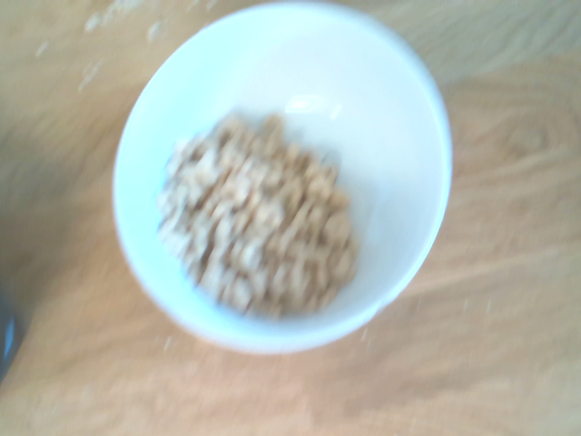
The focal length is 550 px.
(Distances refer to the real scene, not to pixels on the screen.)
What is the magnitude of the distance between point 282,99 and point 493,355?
0.546 feet

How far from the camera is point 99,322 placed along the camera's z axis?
29.1 cm

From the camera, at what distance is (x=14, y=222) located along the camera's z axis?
0.997 ft

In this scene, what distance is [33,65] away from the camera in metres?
0.319

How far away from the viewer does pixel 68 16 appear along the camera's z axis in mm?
321

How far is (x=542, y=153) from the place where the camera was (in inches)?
11.14

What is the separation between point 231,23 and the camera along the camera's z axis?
0.249m

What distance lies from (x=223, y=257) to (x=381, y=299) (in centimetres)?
7.5

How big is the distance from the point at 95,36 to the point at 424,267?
0.735 feet

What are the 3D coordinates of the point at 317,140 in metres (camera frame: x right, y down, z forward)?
(0.013, -0.038, 0.290)

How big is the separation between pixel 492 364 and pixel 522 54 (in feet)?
0.528

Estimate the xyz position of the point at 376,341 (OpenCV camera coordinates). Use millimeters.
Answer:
(42, 64, 277)

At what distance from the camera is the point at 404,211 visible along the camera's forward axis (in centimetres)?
25.6

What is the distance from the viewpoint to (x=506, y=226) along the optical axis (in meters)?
0.279

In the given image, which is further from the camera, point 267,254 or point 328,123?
point 328,123

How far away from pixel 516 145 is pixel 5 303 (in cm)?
27.6

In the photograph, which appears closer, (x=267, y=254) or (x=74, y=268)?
(x=267, y=254)

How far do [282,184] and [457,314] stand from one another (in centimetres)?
10.8

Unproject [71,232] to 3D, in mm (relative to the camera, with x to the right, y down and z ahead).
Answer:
(-119, 11, 300)

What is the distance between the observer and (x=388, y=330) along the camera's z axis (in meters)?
0.277

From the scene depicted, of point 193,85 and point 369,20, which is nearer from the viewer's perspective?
point 193,85
